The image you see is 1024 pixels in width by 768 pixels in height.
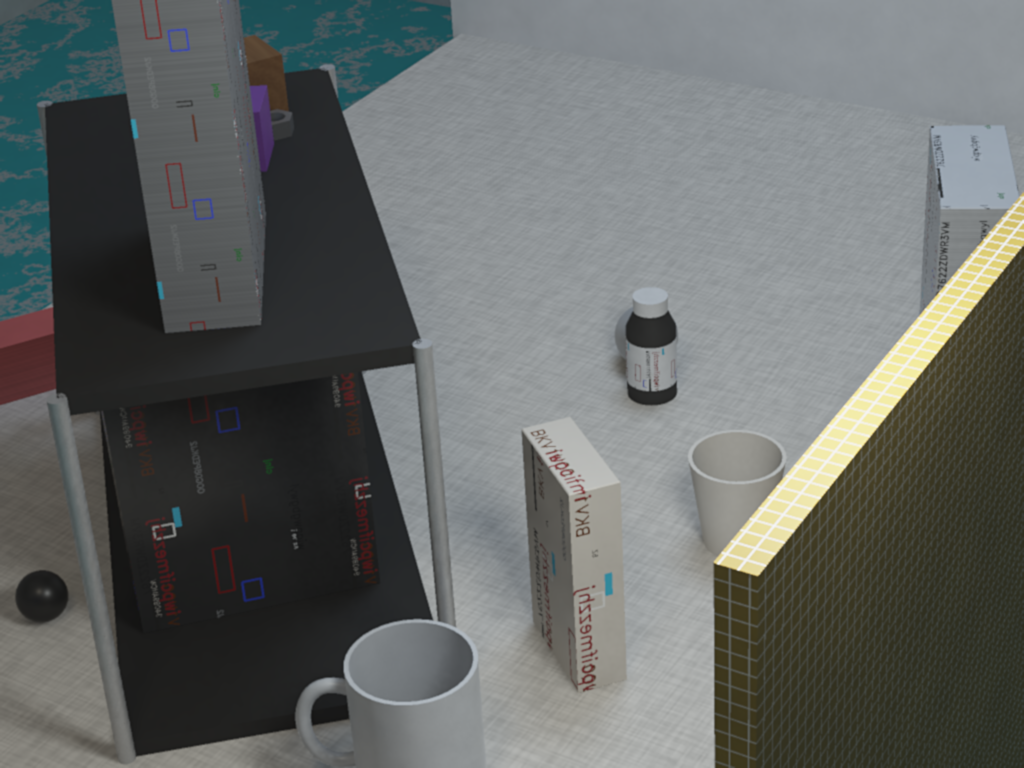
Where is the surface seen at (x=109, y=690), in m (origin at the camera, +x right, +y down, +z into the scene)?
(-0.272, 0.207, 1.417)

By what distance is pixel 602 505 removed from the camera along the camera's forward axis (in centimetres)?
141.5

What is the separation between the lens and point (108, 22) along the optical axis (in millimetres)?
4911

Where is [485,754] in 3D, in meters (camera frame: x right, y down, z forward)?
(-0.018, 0.247, 1.399)

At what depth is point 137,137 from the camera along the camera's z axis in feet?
4.24

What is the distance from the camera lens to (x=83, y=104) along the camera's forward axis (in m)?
1.70

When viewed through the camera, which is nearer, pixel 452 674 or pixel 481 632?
pixel 452 674

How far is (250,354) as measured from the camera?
4.386 feet

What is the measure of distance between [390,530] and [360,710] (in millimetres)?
320

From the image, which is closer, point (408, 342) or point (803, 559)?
point (803, 559)

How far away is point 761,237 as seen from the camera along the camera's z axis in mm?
2067

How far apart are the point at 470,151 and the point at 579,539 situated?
0.93 metres

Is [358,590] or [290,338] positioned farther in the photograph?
[358,590]

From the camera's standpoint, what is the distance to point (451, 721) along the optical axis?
4.398 ft

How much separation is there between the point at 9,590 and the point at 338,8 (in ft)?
11.28

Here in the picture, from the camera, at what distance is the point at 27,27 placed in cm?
491.2

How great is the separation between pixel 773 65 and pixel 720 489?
907mm
